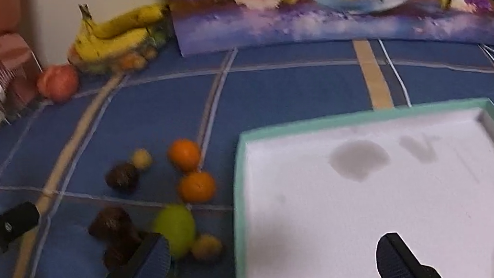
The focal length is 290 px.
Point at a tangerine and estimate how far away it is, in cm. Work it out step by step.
Location: (183, 153)
Edges: (179, 168), (190, 140)
Apparent size = √((190 - 179)² + (168 - 140)²) = 30 px
Actual size ≈ 3.1 cm
Depth = focal length · actual size / apparent size = 290 · 3.1 / 30 = 30.0 cm
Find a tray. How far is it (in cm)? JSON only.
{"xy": [446, 176], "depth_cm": 25.3}
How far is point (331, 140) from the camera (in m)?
0.30
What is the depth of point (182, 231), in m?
0.23
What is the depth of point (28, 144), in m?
0.41
